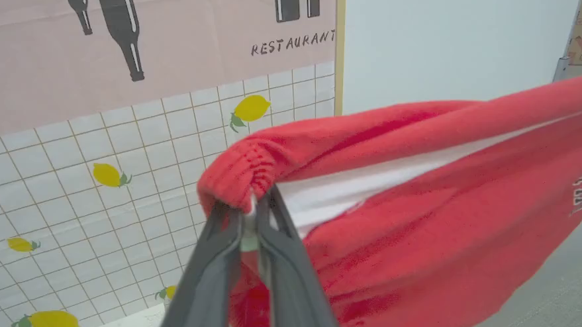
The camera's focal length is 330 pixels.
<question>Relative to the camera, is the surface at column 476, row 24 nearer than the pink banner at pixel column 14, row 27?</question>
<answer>No</answer>
